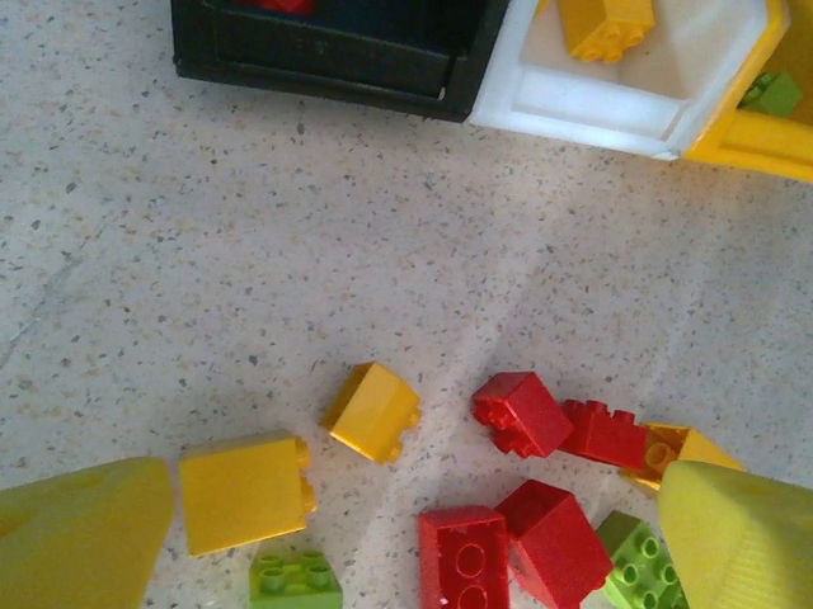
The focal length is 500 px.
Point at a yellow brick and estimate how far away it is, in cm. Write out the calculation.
Pixel: (602, 28)
Edges: (564, 31), (648, 31)
Size in pixels = 648 - 564 = 84 px
Real size ~ 4.3 cm
Depth = focal length * real size / size in pixels = 500 * 4.3 / 84 = 25.6 cm
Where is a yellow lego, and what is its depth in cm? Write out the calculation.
Pixel: (374, 409)
Edges: (354, 448), (398, 376)
Size in pixels = sqrt((398 - 354)**2 + (448 - 376)**2) = 84 px
Real size ~ 3.1 cm
Depth = focal length * real size / size in pixels = 500 * 3.1 / 84 = 18.5 cm
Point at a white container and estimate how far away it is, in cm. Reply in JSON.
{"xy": [648, 104], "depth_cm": 23.4}
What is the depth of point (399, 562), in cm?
21.0
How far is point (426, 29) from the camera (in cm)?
24.4
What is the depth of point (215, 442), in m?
0.194
